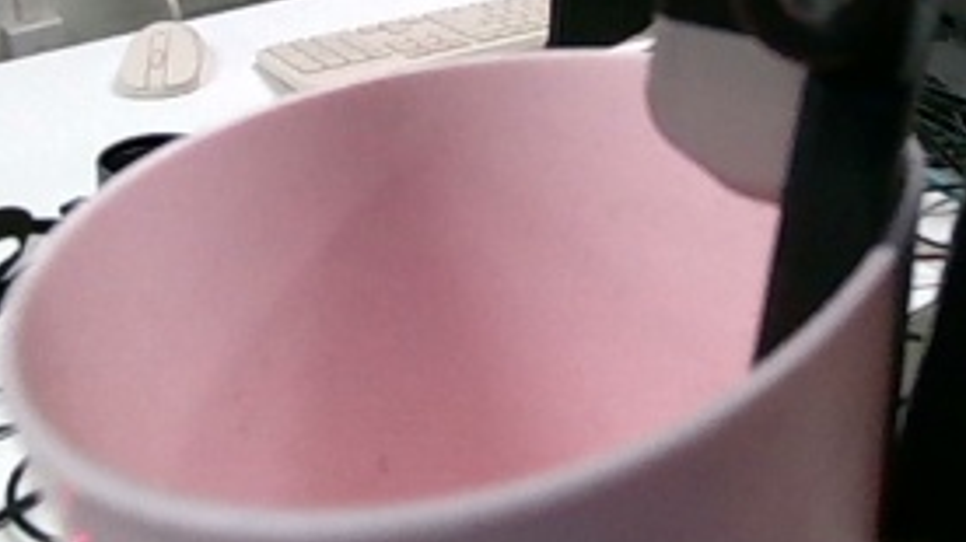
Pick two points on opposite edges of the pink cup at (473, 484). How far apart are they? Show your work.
Physical span: about 5.5 cm
Edges: (50, 484), (876, 484)
Span in the image = 876 - 50 = 826 px
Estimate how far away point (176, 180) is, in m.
0.122
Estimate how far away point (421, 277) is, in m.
0.140
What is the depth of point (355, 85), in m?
0.133
